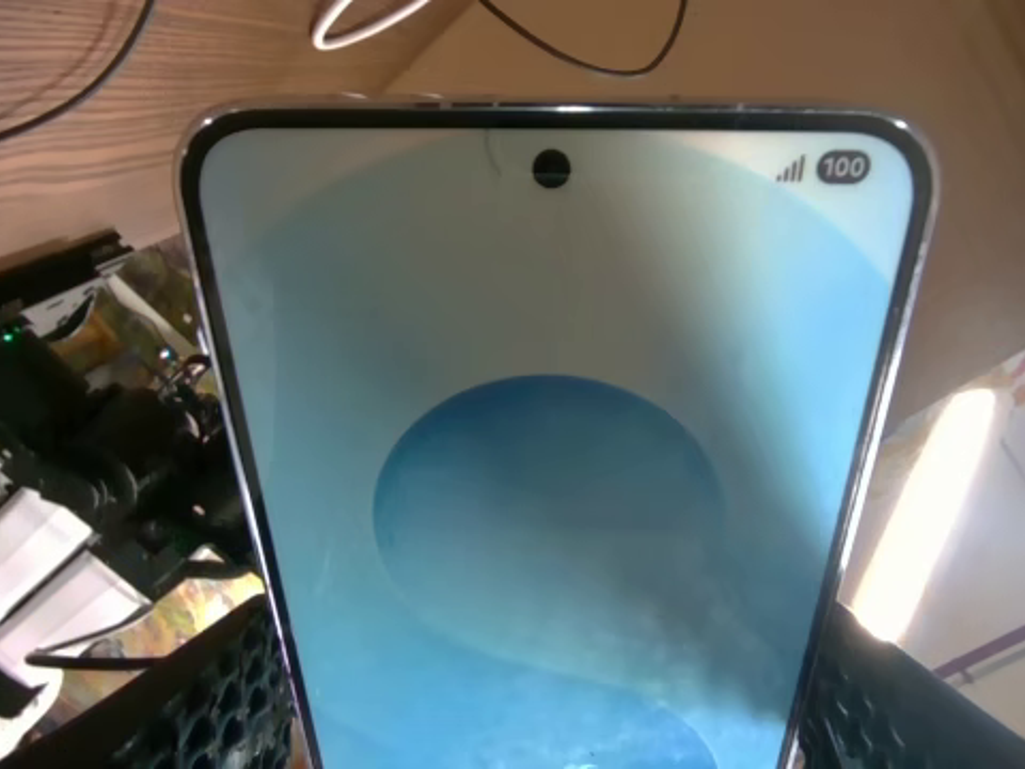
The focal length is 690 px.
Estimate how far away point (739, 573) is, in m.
0.081
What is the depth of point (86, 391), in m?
0.448
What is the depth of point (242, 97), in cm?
49.6
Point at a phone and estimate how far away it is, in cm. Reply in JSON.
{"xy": [554, 306], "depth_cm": 6.9}
